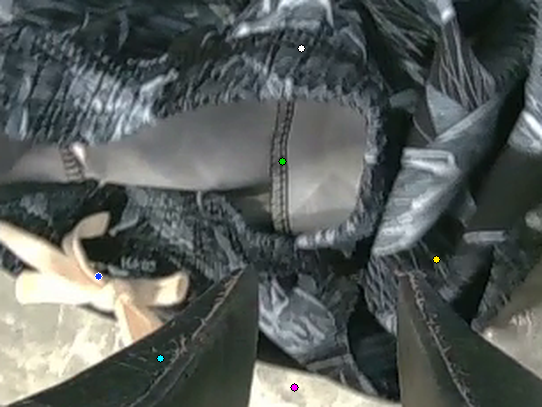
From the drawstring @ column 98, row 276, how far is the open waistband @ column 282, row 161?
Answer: 96 millimeters
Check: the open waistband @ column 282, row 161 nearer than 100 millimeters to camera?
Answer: No
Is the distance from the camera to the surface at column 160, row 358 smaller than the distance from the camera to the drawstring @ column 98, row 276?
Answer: Yes
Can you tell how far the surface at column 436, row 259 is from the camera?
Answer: 208 millimeters
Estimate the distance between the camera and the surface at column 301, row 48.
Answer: 214 millimeters
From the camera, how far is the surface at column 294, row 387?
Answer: 316 millimeters
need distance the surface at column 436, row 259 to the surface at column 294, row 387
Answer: 133 millimeters
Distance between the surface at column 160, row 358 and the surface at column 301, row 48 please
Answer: 138 millimeters
